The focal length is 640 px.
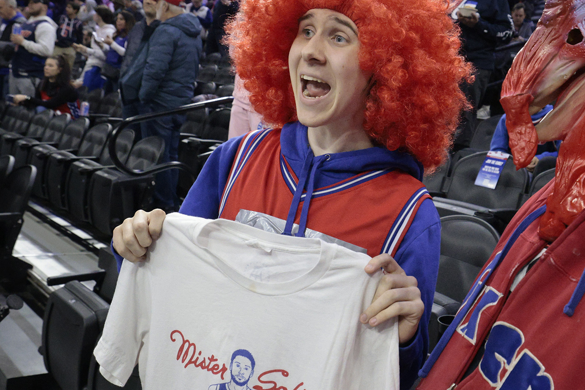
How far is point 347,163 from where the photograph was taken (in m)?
1.33

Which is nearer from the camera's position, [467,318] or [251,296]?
[467,318]

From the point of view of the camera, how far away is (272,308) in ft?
3.99

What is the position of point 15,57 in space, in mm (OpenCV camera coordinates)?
(-3411, -1727, 8319)

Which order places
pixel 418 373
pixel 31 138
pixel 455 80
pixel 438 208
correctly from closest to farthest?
1. pixel 418 373
2. pixel 455 80
3. pixel 438 208
4. pixel 31 138

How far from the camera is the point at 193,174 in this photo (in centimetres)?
476

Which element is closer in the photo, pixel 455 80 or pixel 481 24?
pixel 455 80

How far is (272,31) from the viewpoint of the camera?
63.1 inches

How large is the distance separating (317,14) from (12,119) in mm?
7798

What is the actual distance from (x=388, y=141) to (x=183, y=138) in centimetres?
445

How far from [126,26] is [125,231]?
22.2 feet

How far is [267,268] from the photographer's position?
1.24 m

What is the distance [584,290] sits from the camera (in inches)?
27.3

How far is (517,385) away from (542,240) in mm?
198

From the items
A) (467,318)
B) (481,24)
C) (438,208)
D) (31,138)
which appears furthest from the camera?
(31,138)

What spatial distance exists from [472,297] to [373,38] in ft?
2.17

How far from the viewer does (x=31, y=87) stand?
848 cm

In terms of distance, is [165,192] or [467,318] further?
[165,192]

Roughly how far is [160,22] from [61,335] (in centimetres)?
282

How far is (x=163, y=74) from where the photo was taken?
4.89m

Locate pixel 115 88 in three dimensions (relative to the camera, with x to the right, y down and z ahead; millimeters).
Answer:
(-2275, -1393, 8550)

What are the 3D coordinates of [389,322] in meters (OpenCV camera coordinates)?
(0.17, 0.22, 1.12)

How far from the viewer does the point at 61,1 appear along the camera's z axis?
26419 mm
